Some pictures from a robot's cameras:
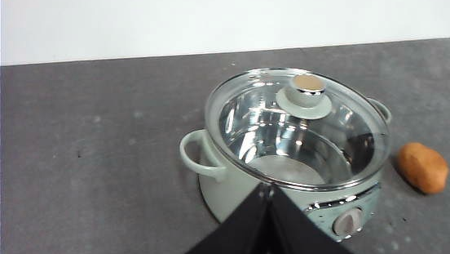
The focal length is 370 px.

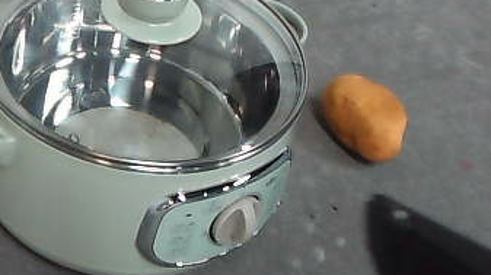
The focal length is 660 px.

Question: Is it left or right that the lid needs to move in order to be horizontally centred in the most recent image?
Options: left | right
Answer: right

